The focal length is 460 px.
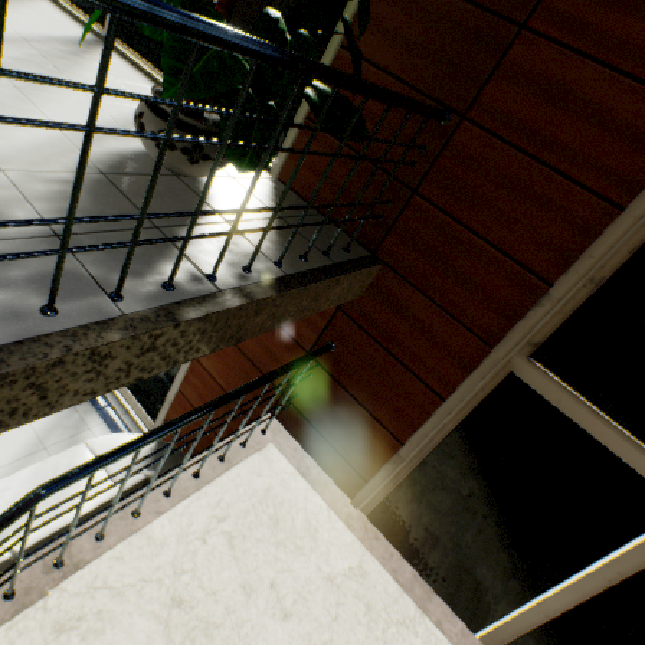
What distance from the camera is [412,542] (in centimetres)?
384

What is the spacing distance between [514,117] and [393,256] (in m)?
1.06

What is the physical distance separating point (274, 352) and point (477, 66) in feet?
8.17

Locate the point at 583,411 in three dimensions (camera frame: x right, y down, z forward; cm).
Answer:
(153, 52, 295)

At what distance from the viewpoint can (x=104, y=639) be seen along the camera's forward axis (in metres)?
2.33

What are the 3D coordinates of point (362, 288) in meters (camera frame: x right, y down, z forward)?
(0.26, -0.24, 3.26)

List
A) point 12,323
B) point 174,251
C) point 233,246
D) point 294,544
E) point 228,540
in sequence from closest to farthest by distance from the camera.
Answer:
point 12,323 → point 174,251 → point 233,246 → point 228,540 → point 294,544

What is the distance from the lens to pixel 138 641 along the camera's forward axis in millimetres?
2410

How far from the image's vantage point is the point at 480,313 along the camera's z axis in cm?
296

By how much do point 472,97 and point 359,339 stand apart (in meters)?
1.72

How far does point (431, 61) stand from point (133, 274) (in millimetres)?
2182

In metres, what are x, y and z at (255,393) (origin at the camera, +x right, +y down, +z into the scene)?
(-0.62, 0.64, 4.17)

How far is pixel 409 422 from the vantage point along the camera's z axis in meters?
3.40

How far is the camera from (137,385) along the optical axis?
548 centimetres

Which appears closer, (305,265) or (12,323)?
(12,323)

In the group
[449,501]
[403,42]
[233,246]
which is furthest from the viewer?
[449,501]

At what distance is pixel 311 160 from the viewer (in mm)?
3325

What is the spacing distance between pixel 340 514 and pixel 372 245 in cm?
209

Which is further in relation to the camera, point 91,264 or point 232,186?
point 232,186

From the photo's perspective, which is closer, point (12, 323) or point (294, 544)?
point (12, 323)

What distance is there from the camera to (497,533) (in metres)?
3.44

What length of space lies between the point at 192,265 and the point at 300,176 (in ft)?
5.39

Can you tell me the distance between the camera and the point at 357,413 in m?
3.62
